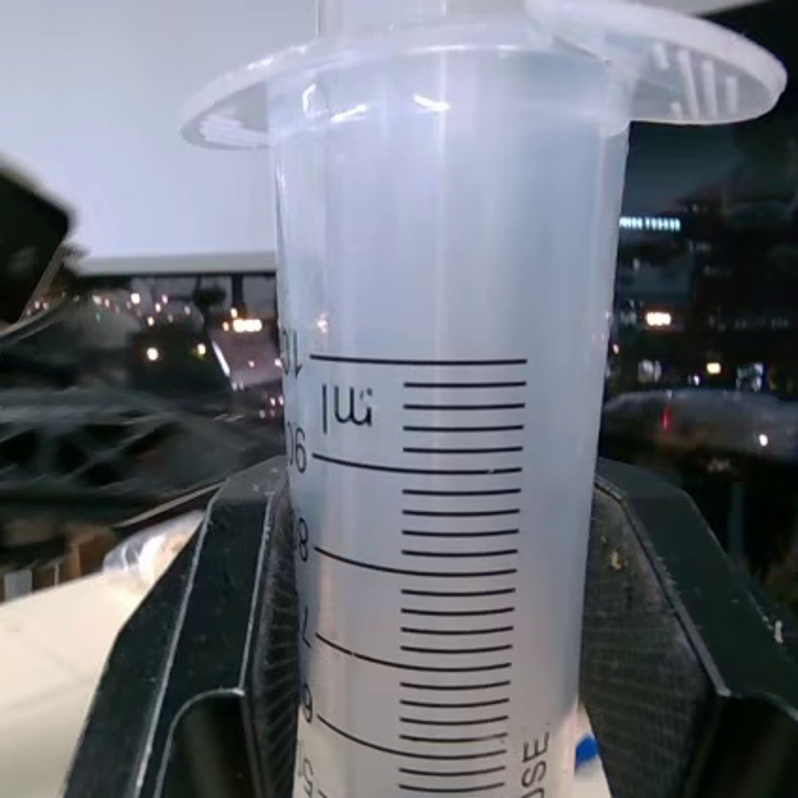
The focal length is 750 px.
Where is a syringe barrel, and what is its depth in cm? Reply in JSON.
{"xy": [450, 177], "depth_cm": 6.5}
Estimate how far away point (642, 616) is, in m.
0.067
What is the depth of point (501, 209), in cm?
6.5
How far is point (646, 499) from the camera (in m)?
0.075
